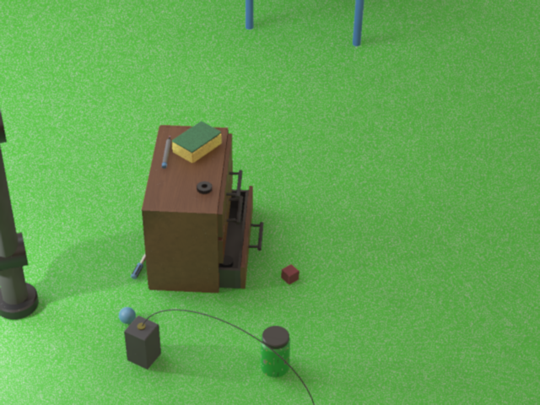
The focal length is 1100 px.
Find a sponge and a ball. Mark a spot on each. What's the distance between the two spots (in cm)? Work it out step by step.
Sponge: pixel (197, 142), depth ~ 282.2 cm
Ball: pixel (126, 315), depth ~ 274.6 cm
Gap in the image plane ~ 46.9 cm
Depth gap = 282.2 - 274.6 = 7.6 cm
Total distance = sqrt(gap in the image plane**2 + depth gap**2) = sqrt(46.9**2 + 7.6**2) = 47.5 cm
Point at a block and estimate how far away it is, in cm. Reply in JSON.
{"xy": [289, 274], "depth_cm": 286.6}
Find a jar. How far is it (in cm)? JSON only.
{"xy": [280, 346], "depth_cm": 257.6}
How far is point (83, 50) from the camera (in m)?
3.701
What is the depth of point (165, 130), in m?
2.922
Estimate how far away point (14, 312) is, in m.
2.757
